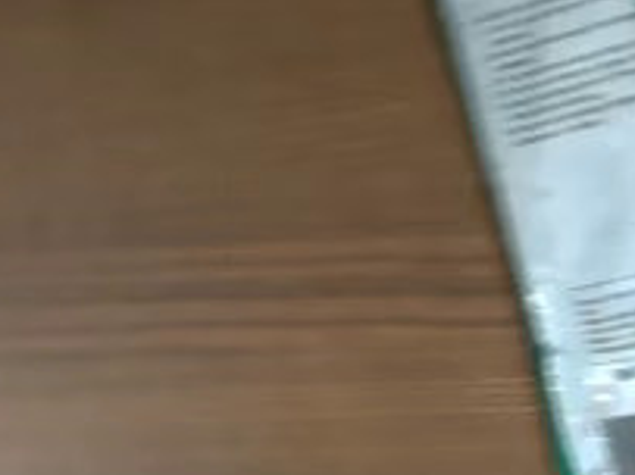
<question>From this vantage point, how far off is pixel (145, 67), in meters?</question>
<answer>0.331</answer>
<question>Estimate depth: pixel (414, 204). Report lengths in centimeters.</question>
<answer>30.9</answer>
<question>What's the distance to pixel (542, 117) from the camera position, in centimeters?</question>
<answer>28.4</answer>
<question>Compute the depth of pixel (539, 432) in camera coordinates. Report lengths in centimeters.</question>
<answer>30.8</answer>
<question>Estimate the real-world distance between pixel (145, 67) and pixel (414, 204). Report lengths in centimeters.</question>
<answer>9.9</answer>
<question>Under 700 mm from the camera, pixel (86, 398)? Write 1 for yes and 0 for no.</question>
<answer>1</answer>
